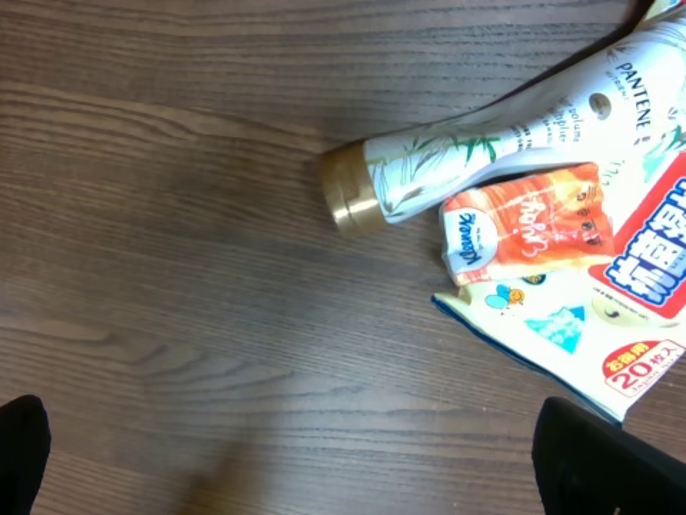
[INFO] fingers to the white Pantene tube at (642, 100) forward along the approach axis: 14 centimeters
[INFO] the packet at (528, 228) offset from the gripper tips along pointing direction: 15 centimeters
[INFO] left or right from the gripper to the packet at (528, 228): Right
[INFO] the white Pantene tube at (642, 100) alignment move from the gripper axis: Right by 16 centimeters, up by 5 centimeters
